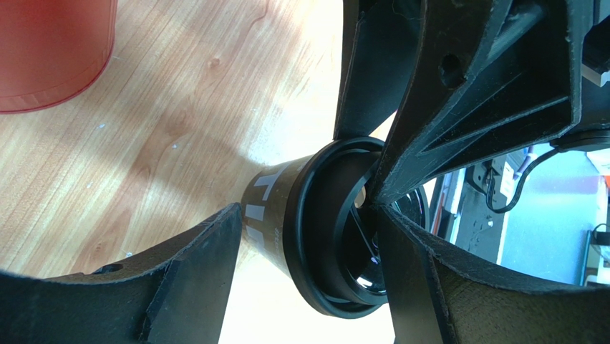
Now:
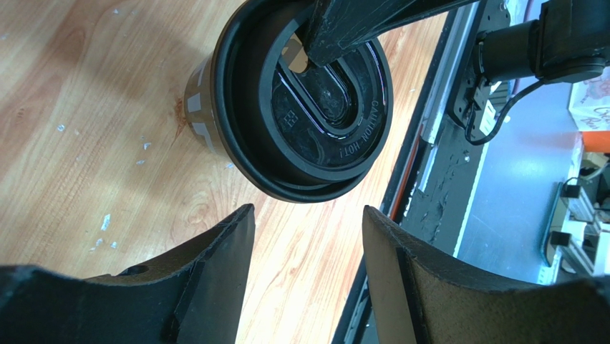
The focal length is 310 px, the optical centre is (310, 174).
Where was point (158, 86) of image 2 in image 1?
[208, 204]
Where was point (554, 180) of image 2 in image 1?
[582, 229]
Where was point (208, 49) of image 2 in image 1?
[250, 164]
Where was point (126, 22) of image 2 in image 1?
[182, 153]
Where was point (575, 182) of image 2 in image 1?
[604, 228]
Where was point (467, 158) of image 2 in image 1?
[490, 223]
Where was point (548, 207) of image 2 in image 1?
[579, 257]
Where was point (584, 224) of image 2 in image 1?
out of view
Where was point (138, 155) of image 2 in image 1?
hidden
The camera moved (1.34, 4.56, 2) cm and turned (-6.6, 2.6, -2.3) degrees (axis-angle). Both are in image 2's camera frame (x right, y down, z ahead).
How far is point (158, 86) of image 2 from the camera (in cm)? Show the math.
Match in image 1: (208, 204)
Lens distortion: small
Without the rotation = (208, 204) rotated by (6.6, -2.6, 2.3) degrees = (192, 164)
Shift in y = 164 - 86 = 78 px
Pixels from centre = 164 - 174 = -10 px
Depth = (focal length * move down - pixels from centre * move ahead) / shift = (310 * 4.56 - (-10) * 2) / 78 = (1413.6 - (-20)) / 78 = 1433.6 / 78 = 18.4 cm
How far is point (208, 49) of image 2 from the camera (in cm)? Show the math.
Match in image 1: (250, 164)
Lens distortion: small
Without the rotation = (250, 164) rotated by (6.6, -2.6, 2.3) degrees = (236, 125)
Shift in y = 125 - 49 = 76 px
Pixels from centre = 125 - 174 = -49 px
Depth = (focal length * move down - pixels from centre * move ahead) / shift = (310 * 4.56 - (-49) * 2) / 76 = (1413.6 - (-98)) / 76 = 1511.6 / 76 = 19.9 cm
